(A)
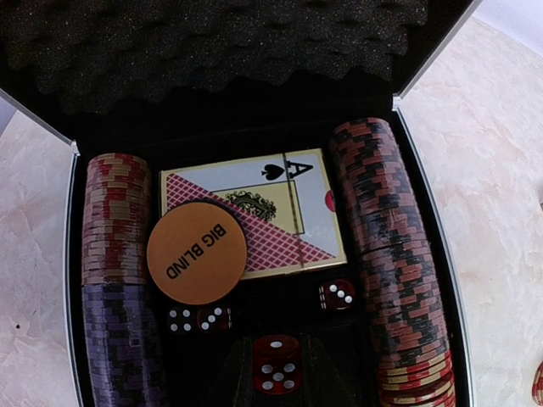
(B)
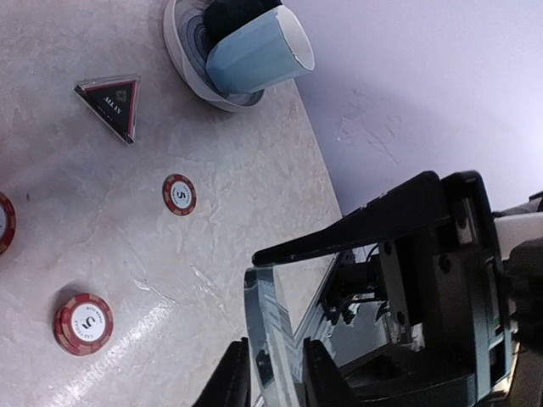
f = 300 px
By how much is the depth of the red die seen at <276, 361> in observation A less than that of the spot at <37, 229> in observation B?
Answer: 6.8 centimetres
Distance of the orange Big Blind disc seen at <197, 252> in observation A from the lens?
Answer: 13.5 centimetres
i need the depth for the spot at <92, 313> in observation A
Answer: 11.3 centimetres
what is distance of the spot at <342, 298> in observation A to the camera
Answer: 14.1 centimetres
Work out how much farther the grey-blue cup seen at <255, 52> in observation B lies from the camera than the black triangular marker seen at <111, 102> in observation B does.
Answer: 6.4 centimetres
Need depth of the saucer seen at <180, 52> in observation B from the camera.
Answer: 27.4 centimetres
